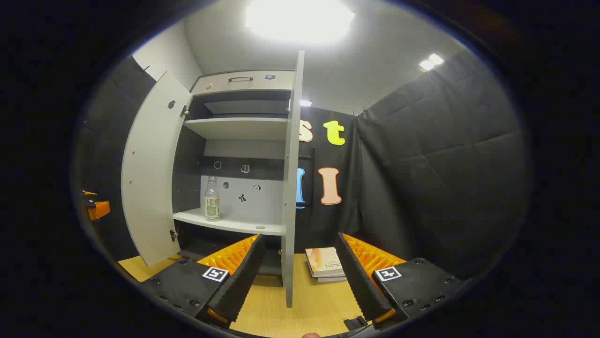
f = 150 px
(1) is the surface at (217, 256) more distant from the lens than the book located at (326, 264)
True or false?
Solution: False.
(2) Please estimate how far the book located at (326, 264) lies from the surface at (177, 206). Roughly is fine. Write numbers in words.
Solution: Seventy-five centimetres.
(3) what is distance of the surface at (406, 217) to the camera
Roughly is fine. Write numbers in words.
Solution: Sixty-nine centimetres.
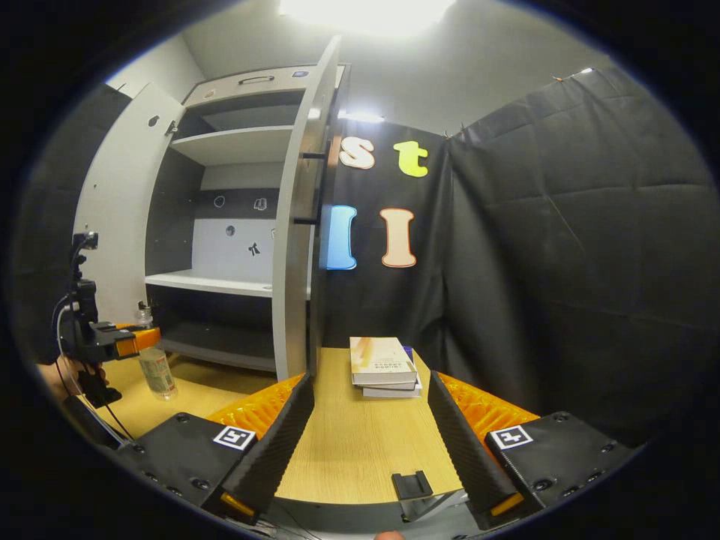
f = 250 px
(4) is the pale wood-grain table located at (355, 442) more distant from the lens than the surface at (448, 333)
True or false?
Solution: False.
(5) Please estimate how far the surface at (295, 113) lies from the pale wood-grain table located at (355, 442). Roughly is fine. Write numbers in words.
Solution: One hundred seven centimetres.
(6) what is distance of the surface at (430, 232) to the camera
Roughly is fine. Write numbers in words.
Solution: One hundred seventeen centimetres.
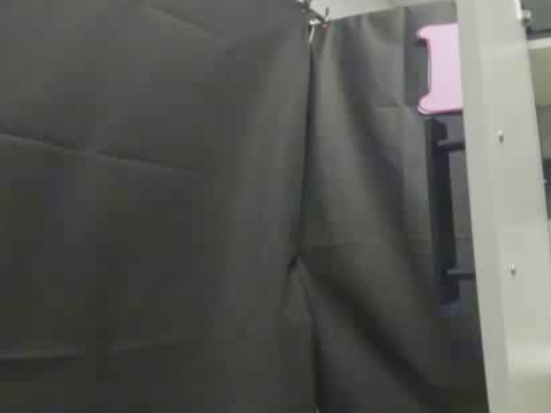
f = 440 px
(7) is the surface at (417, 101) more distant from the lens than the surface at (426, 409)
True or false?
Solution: True.
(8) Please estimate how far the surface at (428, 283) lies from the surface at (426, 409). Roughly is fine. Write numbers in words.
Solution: Thirty-seven centimetres.
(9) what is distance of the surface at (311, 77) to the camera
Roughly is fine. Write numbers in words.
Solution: One hundred twenty-three centimetres.
